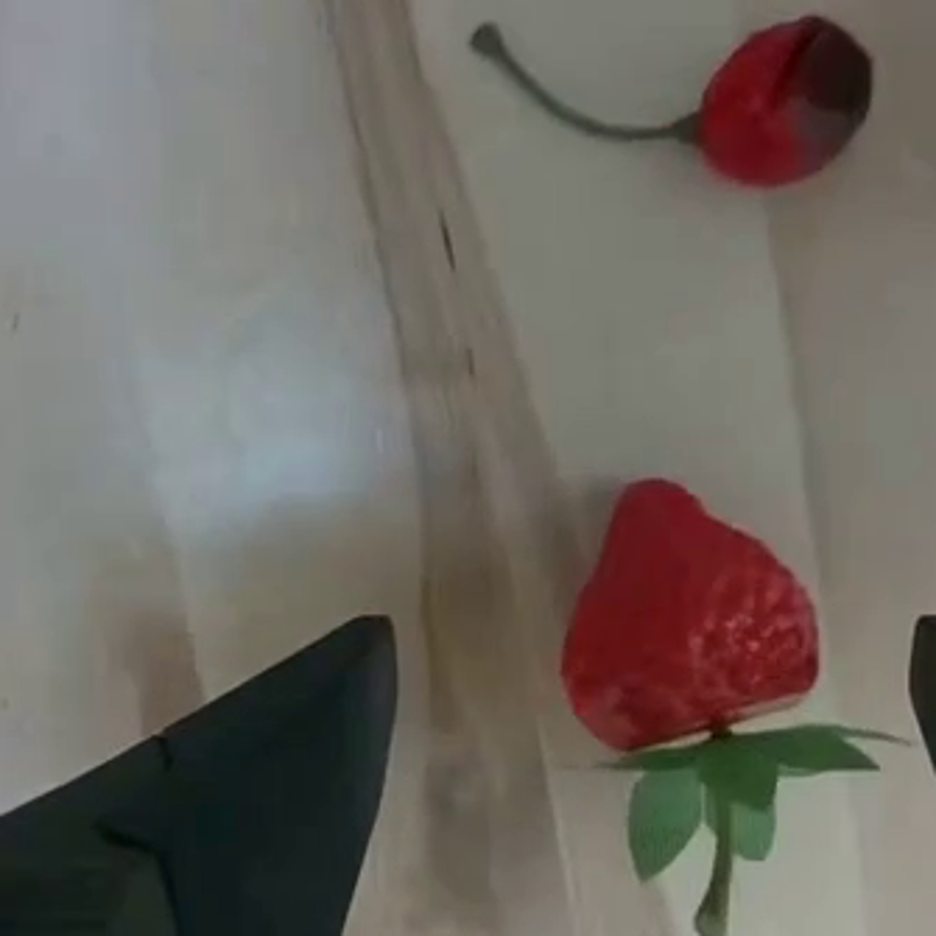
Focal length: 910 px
to point at the red cherry at column 780, row 101 how must the gripper move in left right and up down
1: 0.012 meters to the right, 0.062 meters up
2: 0.012 meters to the right, 0.062 meters down
Answer: 1
How far vertically does the red strawberry at column 688, row 630 sit from the gripper's forward line, in the gripper's own frame, in metres?
Answer: 0.006 meters up
What's the camera depth reading for the red strawberry at column 688, row 630?
1: 0.054 meters
2: 0.193 meters
3: 0.367 meters
4: 0.102 meters
Answer: 4
How far must the jaws travel forward to reach the level of the red cherry at column 780, row 101?
1: 0.027 meters
2: 0.051 meters
Answer: 1
